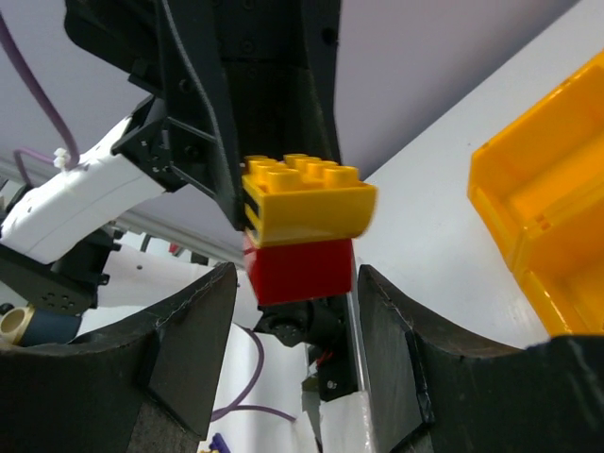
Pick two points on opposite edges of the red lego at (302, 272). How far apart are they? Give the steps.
Actual span ≈ 3.3 cm
Edge pixels: (248, 272), (351, 272)
Apparent span = 351 - 248 = 103 px
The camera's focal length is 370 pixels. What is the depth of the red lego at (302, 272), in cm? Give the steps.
Distance from the camera = focal length · actual span / apparent span = 370 · 3.3 / 103 = 11.9 cm
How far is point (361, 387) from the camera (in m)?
0.490
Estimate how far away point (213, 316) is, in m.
0.114
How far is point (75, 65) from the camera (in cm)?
53.4
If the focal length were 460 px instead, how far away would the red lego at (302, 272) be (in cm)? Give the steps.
Distance from the camera = focal length · actual span / apparent span = 460 · 3.3 / 103 = 14.7 cm
